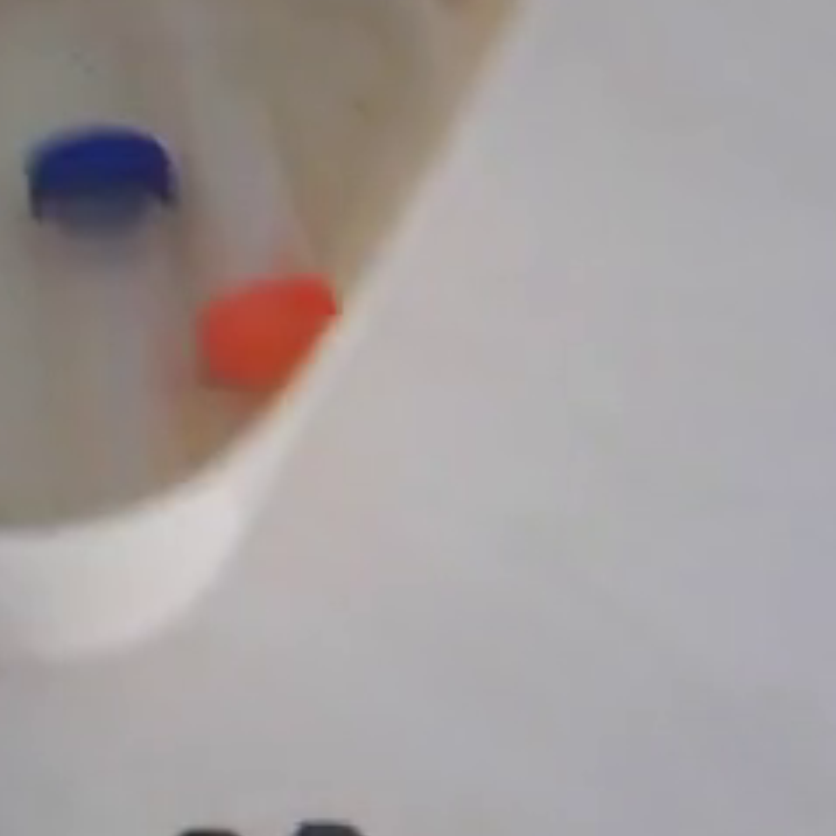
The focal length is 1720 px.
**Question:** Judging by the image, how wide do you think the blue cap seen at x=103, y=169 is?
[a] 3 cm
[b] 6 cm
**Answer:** a

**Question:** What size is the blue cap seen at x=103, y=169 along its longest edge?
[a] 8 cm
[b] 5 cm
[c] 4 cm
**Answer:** c

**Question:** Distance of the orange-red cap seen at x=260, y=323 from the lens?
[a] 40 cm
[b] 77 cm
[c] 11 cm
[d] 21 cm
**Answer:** a

